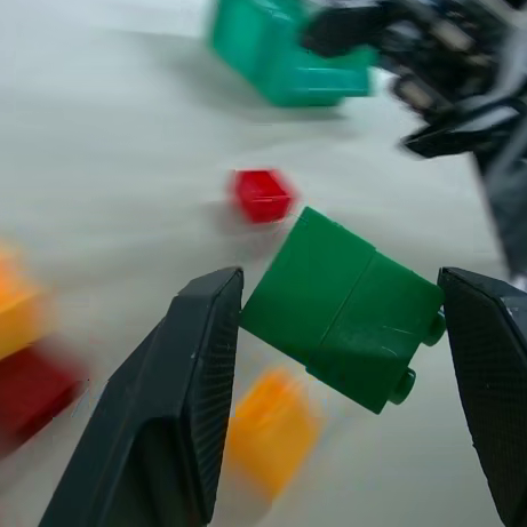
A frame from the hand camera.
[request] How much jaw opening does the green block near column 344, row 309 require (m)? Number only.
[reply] 0.037
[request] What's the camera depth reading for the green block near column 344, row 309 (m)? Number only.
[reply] 0.100
